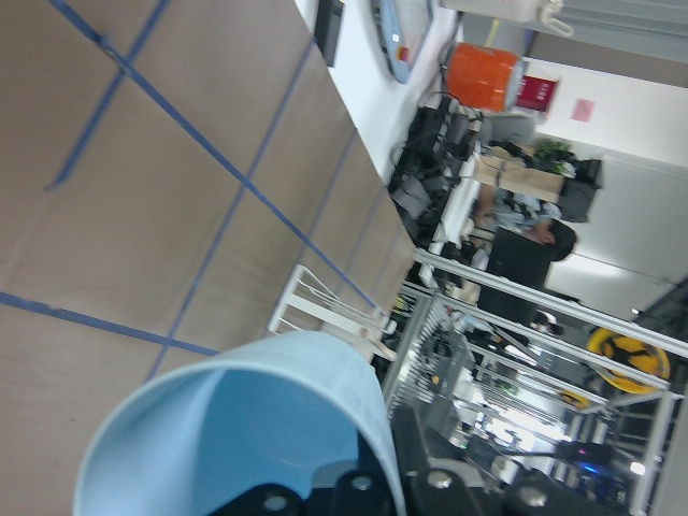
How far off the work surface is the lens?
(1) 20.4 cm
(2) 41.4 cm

(2) 41.4 cm

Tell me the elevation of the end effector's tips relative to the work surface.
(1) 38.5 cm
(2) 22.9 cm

(1) 38.5 cm

